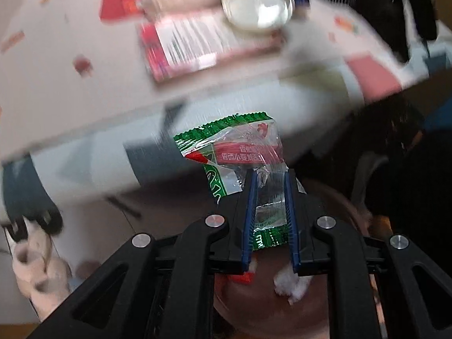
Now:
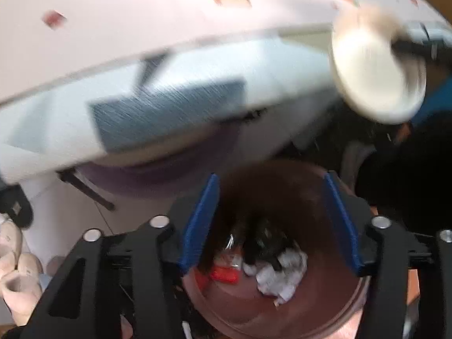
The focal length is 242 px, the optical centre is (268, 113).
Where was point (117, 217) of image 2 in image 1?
[143, 223]
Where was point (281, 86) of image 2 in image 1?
[281, 126]
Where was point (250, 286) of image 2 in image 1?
[265, 287]
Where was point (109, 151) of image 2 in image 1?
[143, 182]
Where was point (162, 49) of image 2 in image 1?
[180, 99]
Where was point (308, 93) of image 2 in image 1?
[303, 128]
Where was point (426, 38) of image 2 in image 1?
[426, 56]
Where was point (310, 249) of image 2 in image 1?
hidden
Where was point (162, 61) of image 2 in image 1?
[181, 109]
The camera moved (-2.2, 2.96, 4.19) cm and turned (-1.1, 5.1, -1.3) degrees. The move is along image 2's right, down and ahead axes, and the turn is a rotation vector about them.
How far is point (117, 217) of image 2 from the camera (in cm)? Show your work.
Same point in image 1: (143, 223)
Lens distortion: too large to triangulate
Estimated depth ~ 48.6 cm
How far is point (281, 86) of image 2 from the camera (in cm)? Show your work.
Same point in image 1: (281, 126)
Lens distortion: small
Corrected for the turn = (281, 126) rotated by (1.1, -5.1, 1.3) degrees = (259, 121)
Parallax in y = 121 - 86 = 35 px
Pixels from centre = 121 - 113 = 8 px
Depth = (focal length * move down - pixels from centre * move ahead) / parallax = (242 * 2.96 - 8 * 4.19) / 35 = (716.32 - 33.52) / 35 = 682.8 / 35 = 19.5 cm
